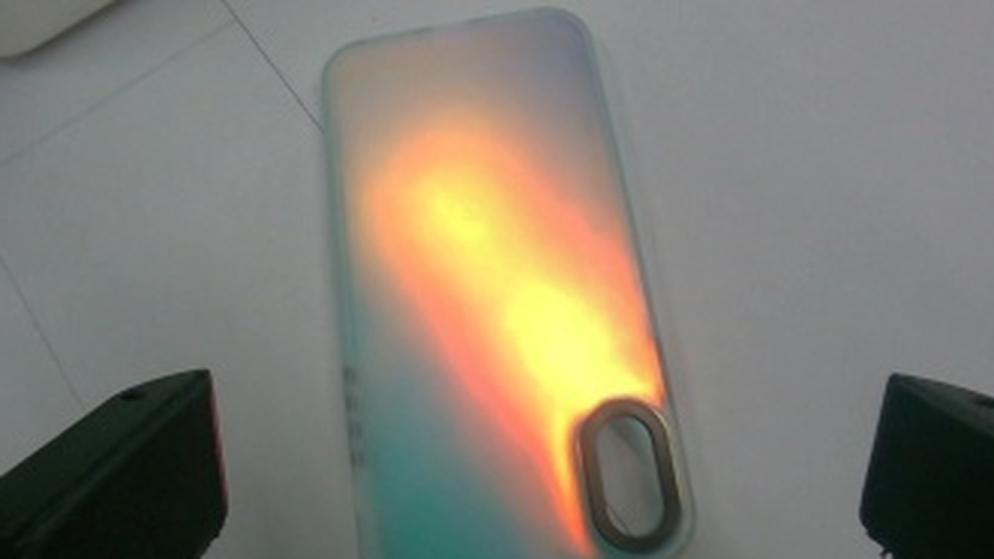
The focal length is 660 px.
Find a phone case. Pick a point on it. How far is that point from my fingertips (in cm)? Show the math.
Where the fingertips would meet: at (531, 398), depth ≈ 11.2 cm
Phone case: at (500, 344), depth ≈ 16.2 cm
Forward = object depth - fingertip depth = 16.2 - 11.2 = 5.0 cm
Right of the fingertips ≈ -0.4 cm
Down from the fingertips ≈ -1.0 cm
Distance = sqrt(forward^2 + right^2 + down^2) = sqrt(5.0^2 + (-0.4)^2 + (-1.0)^2) = 5.1 cm
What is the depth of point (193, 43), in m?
0.192
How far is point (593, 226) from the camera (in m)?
0.168
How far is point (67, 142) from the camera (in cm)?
18.5
